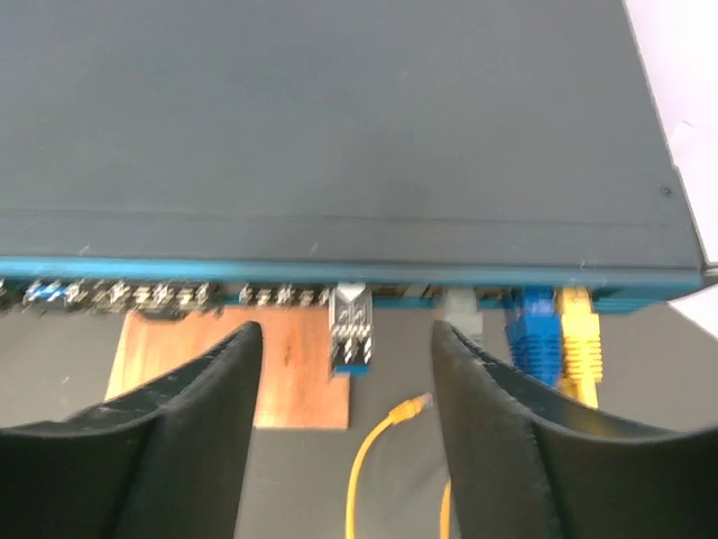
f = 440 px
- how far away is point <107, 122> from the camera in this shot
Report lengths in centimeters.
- 15.4 centimeters, roughly.
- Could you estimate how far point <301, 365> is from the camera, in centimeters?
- Around 41.3 centimeters.
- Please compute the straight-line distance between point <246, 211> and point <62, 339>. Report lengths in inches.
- Estimated: 15.4 inches.
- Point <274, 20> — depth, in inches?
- The depth is 6.9 inches.
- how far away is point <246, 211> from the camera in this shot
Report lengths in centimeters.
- It's 14.6 centimeters away.
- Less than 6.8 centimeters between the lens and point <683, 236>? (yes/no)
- No.
